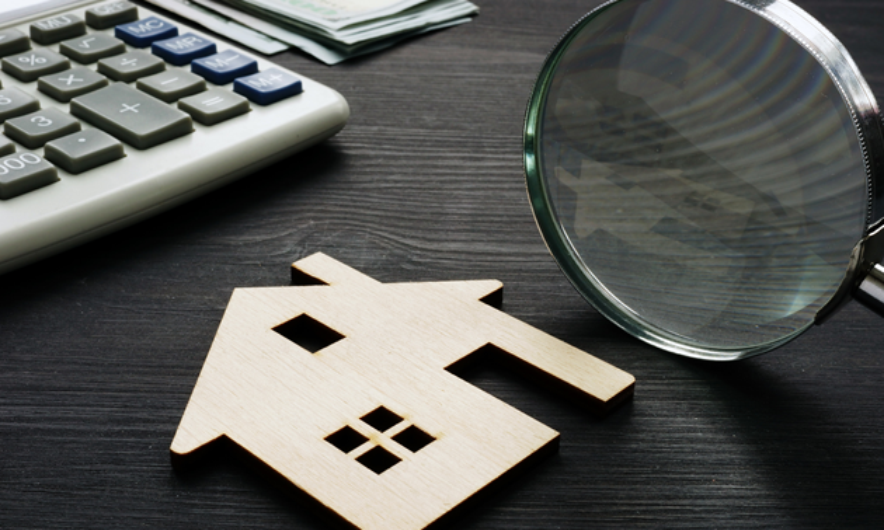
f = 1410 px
Range to the dark gray calculator button at 132,115 (centimeters)? -> ~26.2 cm
Which is nearer to the camera, would you say: pixel 661,205 or the blue calculator button at 268,86? -> Pixel 661,205
Quick one: depth of the small square window cutout at 309,333 (centimeters)? -> ~23.0 cm
Is pixel 734,94 at a shallower depth than pixel 302,119? True or false? -> True
Tell me the distance between the dark gray calculator button at 132,115 and pixel 302,119. (in centimeters) -> ~3.3 cm
Measure the straight-line distance from the blue calculator button at 268,86 to the small square window cutout at 309,333. (in centimeters) -> ~6.6 cm
